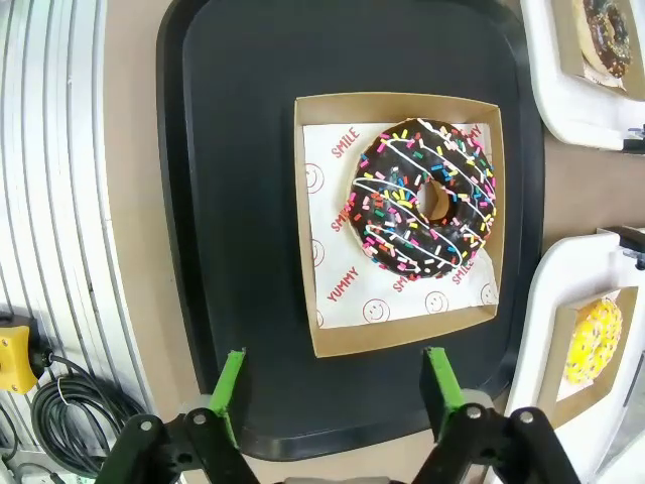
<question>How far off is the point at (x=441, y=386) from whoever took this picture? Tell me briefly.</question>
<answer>Looking through the camera, the point at (x=441, y=386) is about 11 cm away.</answer>
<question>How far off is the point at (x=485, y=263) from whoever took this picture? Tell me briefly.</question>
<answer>Looking through the camera, the point at (x=485, y=263) is about 21 cm away.</answer>
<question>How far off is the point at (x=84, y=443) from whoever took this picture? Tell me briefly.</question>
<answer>Looking through the camera, the point at (x=84, y=443) is about 34 cm away.</answer>
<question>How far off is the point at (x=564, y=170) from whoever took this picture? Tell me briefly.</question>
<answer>Looking through the camera, the point at (x=564, y=170) is about 22 cm away.</answer>
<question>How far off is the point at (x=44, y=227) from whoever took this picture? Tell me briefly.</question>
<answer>Looking through the camera, the point at (x=44, y=227) is about 31 cm away.</answer>
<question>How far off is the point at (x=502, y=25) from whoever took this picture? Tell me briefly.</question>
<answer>Looking through the camera, the point at (x=502, y=25) is about 18 cm away.</answer>
